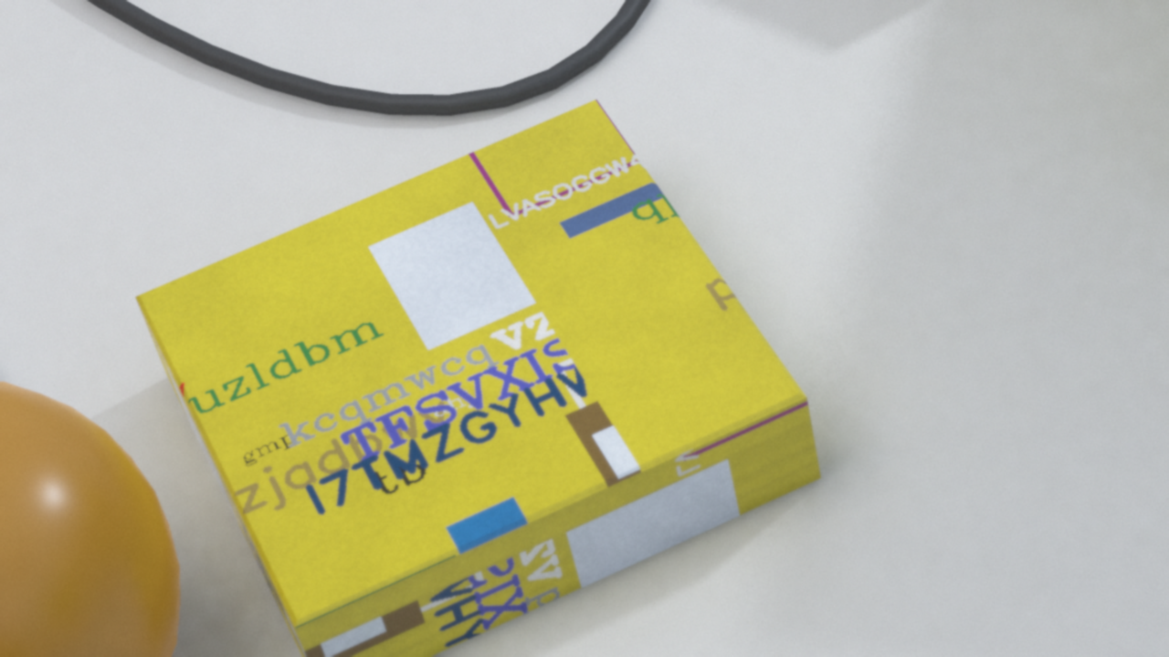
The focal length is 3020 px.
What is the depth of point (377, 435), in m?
0.49
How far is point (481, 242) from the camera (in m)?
0.52
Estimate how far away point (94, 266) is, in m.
0.56
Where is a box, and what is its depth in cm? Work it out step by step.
Position in the image: (477, 392)
Opposite edges: (227, 501), (721, 276)
Size in the image = √((721 − 227)² + (501 − 276)²) = 543 px
Real size ≈ 9.0 cm
Depth = focal length × real size / size in the image = 3020 × 9.0 / 543 = 50.1 cm
